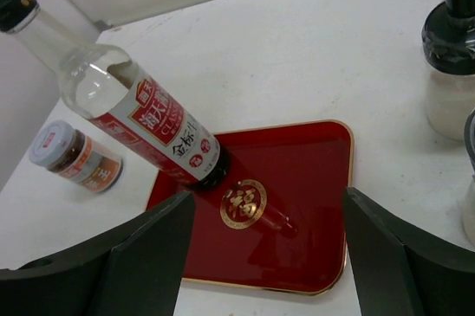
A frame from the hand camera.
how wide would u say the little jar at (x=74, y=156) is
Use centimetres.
about 5.9cm
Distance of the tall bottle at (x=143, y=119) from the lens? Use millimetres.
about 288mm
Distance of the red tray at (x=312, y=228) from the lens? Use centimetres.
about 31.2cm
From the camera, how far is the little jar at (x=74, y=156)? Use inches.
about 16.3in
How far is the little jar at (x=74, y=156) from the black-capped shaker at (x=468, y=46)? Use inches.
about 16.9in
